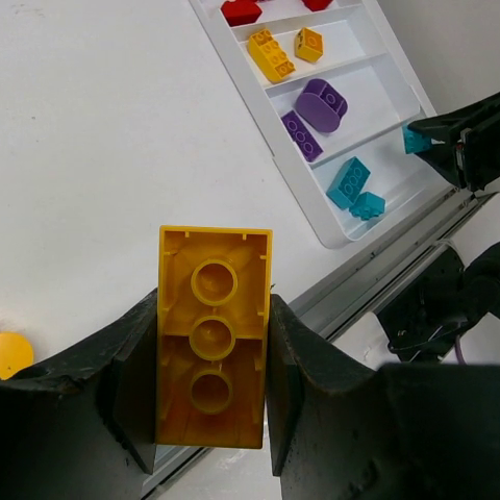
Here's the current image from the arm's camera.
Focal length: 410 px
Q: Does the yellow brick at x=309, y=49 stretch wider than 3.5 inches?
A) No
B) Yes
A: A
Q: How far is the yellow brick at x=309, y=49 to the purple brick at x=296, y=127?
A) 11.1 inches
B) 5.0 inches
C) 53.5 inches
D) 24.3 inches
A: B
